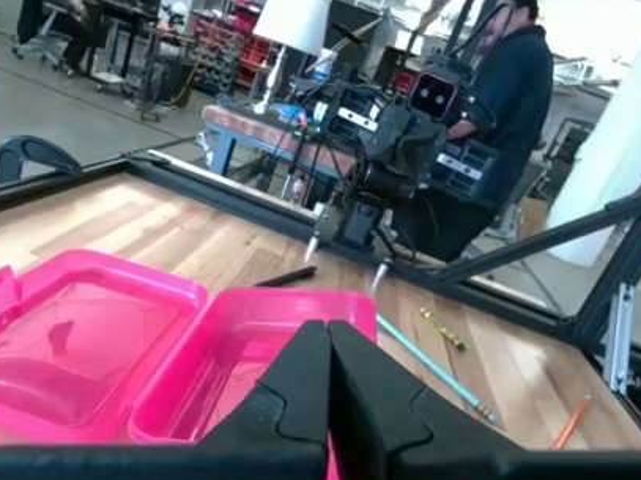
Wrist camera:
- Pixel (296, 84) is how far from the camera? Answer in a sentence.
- I'd say 78.6 in.
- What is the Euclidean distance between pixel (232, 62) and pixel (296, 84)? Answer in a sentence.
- I get 97.8 in.
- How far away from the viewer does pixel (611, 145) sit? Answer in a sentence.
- The depth is 145.2 in.
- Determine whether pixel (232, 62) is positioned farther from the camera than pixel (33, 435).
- yes
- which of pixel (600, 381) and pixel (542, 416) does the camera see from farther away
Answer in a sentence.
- Pixel (600, 381) is farther.
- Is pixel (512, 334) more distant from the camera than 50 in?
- no
